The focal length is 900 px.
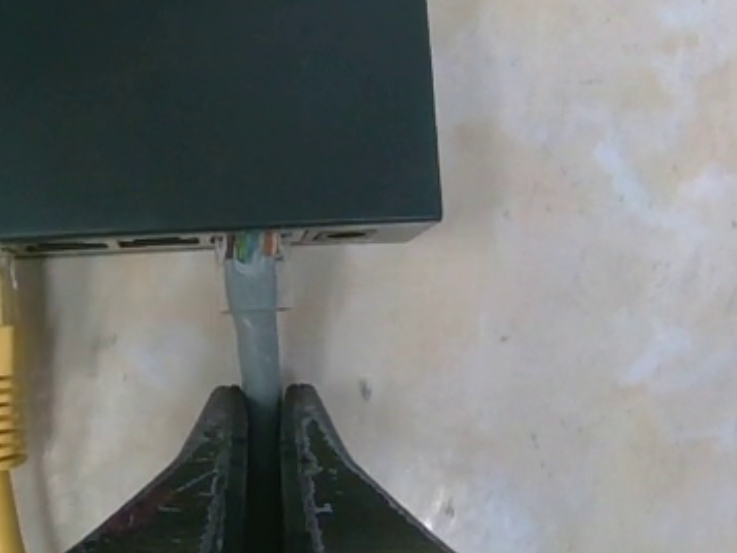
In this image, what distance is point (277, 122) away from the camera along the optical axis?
13.2cm

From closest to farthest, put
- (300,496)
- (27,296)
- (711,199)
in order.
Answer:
(300,496) < (27,296) < (711,199)

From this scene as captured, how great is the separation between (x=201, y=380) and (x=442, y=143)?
6.0cm

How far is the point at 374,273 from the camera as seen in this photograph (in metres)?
0.158

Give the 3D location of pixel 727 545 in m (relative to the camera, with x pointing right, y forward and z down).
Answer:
(0.064, 0.164, 0.048)

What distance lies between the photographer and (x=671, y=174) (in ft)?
0.556

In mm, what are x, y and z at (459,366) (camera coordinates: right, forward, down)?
(16, 159, 16)

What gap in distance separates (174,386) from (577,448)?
7.2 cm

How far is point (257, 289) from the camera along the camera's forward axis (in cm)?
13.7

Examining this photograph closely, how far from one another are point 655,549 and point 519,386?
1.49 inches

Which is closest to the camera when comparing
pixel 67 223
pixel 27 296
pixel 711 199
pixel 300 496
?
pixel 300 496

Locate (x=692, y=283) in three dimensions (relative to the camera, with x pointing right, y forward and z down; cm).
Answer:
(5.9, 16.8, 0.1)

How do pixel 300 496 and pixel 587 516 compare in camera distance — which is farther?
pixel 587 516

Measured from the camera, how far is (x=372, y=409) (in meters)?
0.156

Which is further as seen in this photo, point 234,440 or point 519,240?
point 519,240

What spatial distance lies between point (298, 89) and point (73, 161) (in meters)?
0.035

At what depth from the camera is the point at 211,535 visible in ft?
0.277

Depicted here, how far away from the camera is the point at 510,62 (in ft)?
0.545

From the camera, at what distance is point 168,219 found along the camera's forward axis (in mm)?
129

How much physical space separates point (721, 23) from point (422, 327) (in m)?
0.082

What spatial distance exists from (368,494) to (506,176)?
0.083m

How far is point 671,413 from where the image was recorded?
16.5cm

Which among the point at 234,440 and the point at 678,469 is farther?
the point at 678,469
